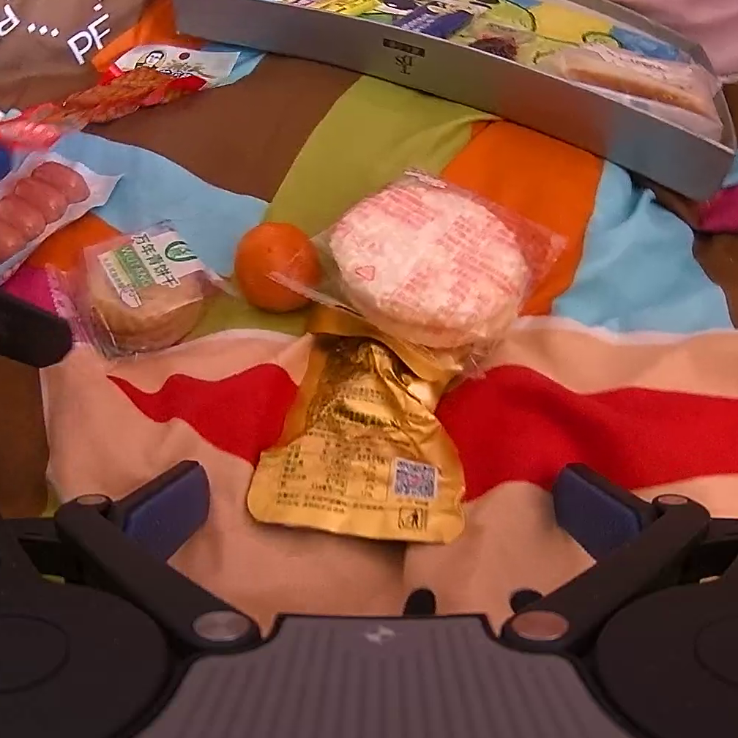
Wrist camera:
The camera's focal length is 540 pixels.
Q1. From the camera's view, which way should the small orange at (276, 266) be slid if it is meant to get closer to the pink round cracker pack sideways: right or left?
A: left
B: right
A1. B

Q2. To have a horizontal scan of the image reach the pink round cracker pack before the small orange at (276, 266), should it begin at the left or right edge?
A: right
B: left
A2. A

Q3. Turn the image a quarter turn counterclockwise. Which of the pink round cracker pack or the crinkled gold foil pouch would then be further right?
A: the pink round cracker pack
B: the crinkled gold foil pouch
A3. B

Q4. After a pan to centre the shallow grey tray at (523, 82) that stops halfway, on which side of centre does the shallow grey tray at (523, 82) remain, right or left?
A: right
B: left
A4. A

